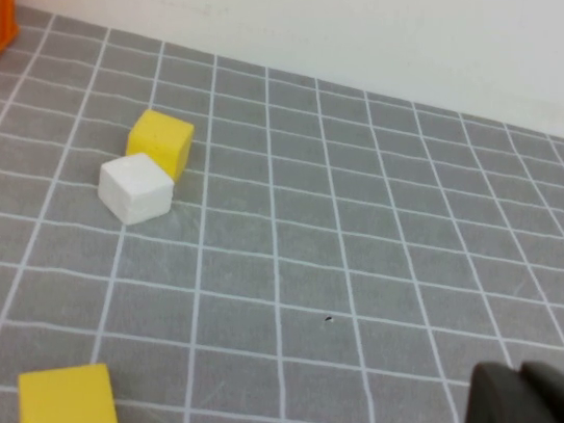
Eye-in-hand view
**Question:** Say how far pixel (18, 142) is from pixel (159, 267). In millimeters, please. Answer in a sentence.
**Answer:** The actual distance between pixel (18, 142) and pixel (159, 267) is close to 141 mm.

**Question:** Along the viewing direction, how far away is pixel (118, 56)? In millimeters, please. Answer in a sentence.
**Answer:** Seen from the camera, pixel (118, 56) lies at a depth of 553 mm.

**Question:** Would you say pixel (2, 242) or pixel (549, 308) is farther from the camera? Answer in a sentence.
**Answer:** Checking pixel (2, 242) against pixel (549, 308), the farther from the camera turns out to be pixel (549, 308).

**Question:** What's the camera depth reading for pixel (440, 33)? In millimeters, please. Answer in a sentence.
**Answer:** The estimated depth of pixel (440, 33) from the camera is 613 mm.

